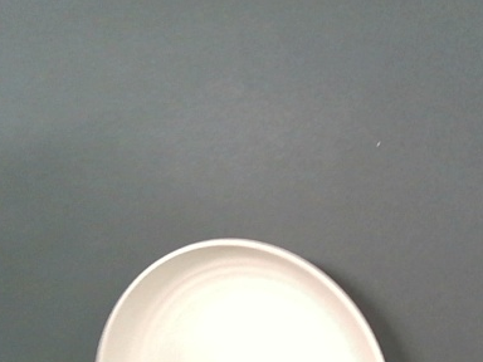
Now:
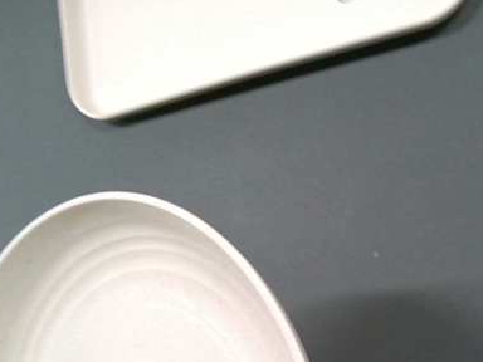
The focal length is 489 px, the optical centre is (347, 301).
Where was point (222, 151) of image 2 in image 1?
[220, 13]
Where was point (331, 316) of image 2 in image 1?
[323, 205]
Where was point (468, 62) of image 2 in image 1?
out of view
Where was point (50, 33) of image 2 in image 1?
out of view
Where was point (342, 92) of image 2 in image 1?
out of view
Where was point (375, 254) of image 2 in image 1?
[378, 143]
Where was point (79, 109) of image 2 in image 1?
out of view
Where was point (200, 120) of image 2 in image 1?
out of view
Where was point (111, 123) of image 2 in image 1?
out of view
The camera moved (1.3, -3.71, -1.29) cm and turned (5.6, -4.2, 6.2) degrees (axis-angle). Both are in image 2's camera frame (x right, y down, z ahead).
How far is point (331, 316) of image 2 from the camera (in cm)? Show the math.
In image 1: (323, 205)
Lens distortion: small
Corrected for the turn = (323, 205) rotated by (-5.6, 4.2, -6.2) degrees = (351, 255)
Shift in y = 255 − 316 = -61 px
Pixels from centre = 255 − 301 = -46 px
Depth = (focal length × move down − pixels from centre × move ahead) / shift = (489 × (-3.71) − (-46) × (-1.29)) / (-61) = (-1814.19 − 59.34) / (-61) = -1873.53 / (-61) = 30.7 cm
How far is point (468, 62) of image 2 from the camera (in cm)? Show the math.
In image 1: out of view, so can't triangulate
Depth by eye ≈ 28.0 cm
